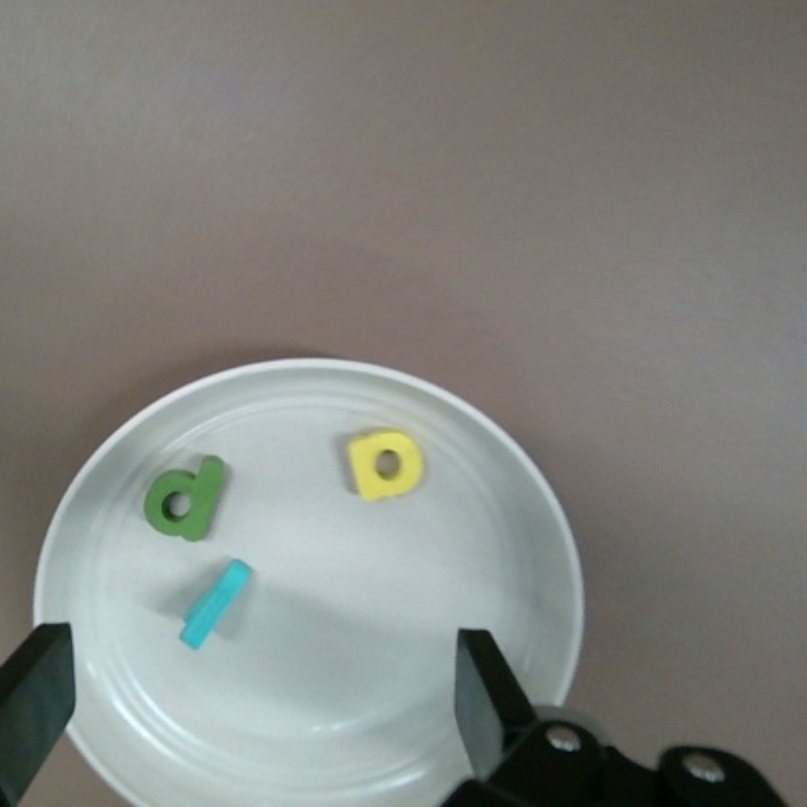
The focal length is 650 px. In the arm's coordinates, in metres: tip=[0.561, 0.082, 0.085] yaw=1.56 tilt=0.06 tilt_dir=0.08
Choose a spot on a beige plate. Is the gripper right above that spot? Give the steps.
Beige plate: pixel (511, 454)
Spot straight below the gripper: (281, 525)
Offset right in the picture ≈ 0.080 m
Offset up in the picture ≈ 0.032 m
Picture right, in the arm's axes = (cos(yaw), sin(yaw)) = (cos(1.56), sin(1.56)) = (0.011, 1.000)
Picture up, in the arm's axes = (-sin(yaw), cos(yaw)) = (-1.000, 0.011)
Move = offset right × picture right + offset up × picture up = 0.080 × (0.011, 1.000) + 0.032 × (-1.000, 0.011) = (-0.031, 0.080) m
Target = tip + move = (0.561, 0.082) + (-0.031, 0.080) = (0.530, 0.162) m
Length of the move = √((-0.031)² + 0.080²) = 0.086 m
Lined up (within 0.02 m)? 0.086 ≥ 0.02, so no
